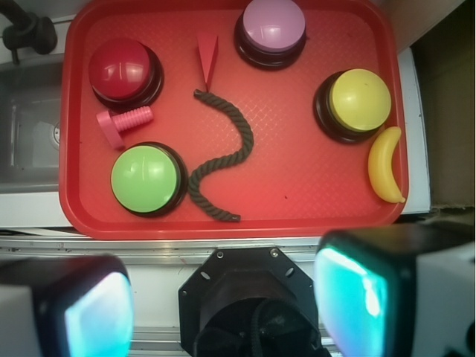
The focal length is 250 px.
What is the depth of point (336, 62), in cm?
29.8
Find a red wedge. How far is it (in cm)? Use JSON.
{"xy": [207, 57], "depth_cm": 26.5}
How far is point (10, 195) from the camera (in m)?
0.291
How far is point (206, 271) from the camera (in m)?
0.268
